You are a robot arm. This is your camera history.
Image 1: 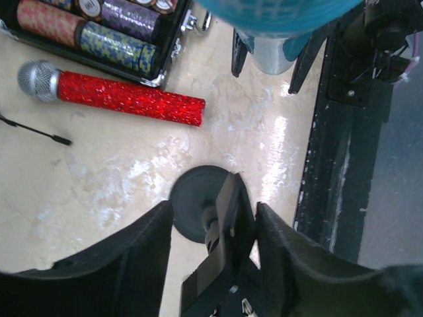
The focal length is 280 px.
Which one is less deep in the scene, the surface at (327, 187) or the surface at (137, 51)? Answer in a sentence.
The nearer to the camera, of the surface at (327, 187) and the surface at (137, 51), is the surface at (137, 51).
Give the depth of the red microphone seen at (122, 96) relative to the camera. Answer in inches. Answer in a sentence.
The red microphone seen at (122, 96) appears at a camera distance of 14.6 inches.
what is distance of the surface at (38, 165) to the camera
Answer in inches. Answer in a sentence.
The range from the camera to the surface at (38, 165) is 15.3 inches.
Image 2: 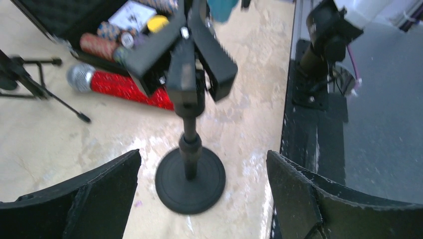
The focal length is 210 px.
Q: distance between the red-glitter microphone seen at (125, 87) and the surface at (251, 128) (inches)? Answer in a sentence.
Going straight from the red-glitter microphone seen at (125, 87) to the surface at (251, 128) covers 9.3 inches.
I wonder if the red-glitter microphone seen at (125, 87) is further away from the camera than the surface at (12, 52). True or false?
false
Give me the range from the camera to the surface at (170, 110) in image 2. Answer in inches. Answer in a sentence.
The z-distance from the camera to the surface at (170, 110) in image 2 is 15.6 inches.
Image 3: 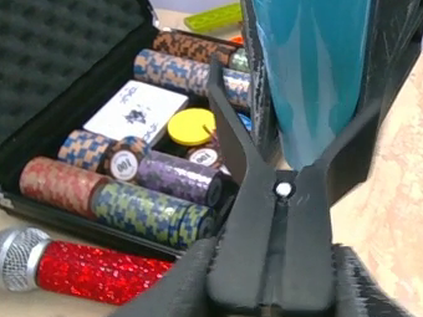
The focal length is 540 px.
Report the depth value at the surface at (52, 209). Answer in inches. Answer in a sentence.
Looking through the camera, the surface at (52, 209) is about 18.5 inches away.
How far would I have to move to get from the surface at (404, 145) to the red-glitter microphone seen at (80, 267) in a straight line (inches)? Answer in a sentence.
The actual distance between the surface at (404, 145) and the red-glitter microphone seen at (80, 267) is close to 13.4 inches.
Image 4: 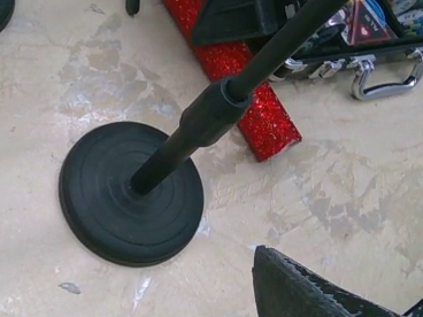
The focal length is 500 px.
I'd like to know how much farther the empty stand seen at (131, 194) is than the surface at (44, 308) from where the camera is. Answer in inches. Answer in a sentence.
The range offset of the empty stand seen at (131, 194) beyond the surface at (44, 308) is 1.8 inches.
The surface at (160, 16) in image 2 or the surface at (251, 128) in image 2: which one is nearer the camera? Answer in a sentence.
Looking at the surface at (160, 16) in image 2 and the surface at (251, 128) in image 2, the camera sits closer to the surface at (251, 128) in image 2.
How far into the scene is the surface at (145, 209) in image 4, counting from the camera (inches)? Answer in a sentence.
The range from the camera to the surface at (145, 209) in image 4 is 13.7 inches.
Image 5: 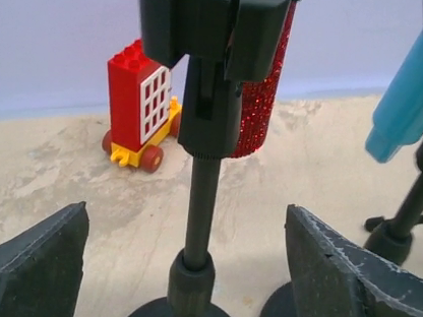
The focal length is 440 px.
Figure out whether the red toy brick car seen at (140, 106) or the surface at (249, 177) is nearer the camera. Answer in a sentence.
Looking at the surface at (249, 177) and the red toy brick car seen at (140, 106), what sits nearer the lens is the red toy brick car seen at (140, 106).
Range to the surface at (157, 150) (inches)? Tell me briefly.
The surface at (157, 150) sits 18.1 inches from the camera.
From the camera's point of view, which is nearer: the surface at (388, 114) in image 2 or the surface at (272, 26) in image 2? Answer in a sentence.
In the comparison between the surface at (388, 114) in image 2 and the surface at (272, 26) in image 2, the closer to the camera is the surface at (388, 114) in image 2.
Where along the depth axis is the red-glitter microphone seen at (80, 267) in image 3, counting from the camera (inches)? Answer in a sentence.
The red-glitter microphone seen at (80, 267) in image 3 sits 16.3 inches from the camera.
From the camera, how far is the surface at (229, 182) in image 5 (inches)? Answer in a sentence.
Measured from the camera, the surface at (229, 182) in image 5 is 18.4 inches away.
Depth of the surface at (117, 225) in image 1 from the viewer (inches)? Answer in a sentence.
The image puts the surface at (117, 225) in image 1 at a depth of 15.5 inches.
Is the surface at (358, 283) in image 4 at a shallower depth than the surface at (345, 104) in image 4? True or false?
true
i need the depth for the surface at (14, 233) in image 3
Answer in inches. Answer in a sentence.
Measured from the camera, the surface at (14, 233) in image 3 is 16.8 inches away.
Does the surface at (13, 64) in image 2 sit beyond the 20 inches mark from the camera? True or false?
false
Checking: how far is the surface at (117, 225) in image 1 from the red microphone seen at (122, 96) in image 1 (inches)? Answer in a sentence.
Measured point to point, the surface at (117, 225) in image 1 and the red microphone seen at (122, 96) in image 1 are 6.8 inches apart.
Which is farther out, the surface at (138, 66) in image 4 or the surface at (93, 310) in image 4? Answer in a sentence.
Out of the surface at (138, 66) in image 4 and the surface at (93, 310) in image 4, the one further from the camera is the surface at (138, 66) in image 4.
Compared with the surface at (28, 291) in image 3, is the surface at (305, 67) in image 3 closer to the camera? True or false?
true
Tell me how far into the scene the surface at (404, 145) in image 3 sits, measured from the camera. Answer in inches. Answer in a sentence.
Seen from the camera, the surface at (404, 145) in image 3 lies at a depth of 21.3 inches.
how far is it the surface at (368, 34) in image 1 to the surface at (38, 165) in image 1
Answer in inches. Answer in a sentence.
The estimated distance from the surface at (38, 165) in image 1 to the surface at (368, 34) in image 1 is 18.7 inches.
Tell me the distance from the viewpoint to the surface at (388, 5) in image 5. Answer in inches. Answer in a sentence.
Measured from the camera, the surface at (388, 5) in image 5 is 22.4 inches away.
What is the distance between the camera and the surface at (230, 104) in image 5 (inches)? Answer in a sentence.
Looking through the camera, the surface at (230, 104) in image 5 is about 5.5 inches away.
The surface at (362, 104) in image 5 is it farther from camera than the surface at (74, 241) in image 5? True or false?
true
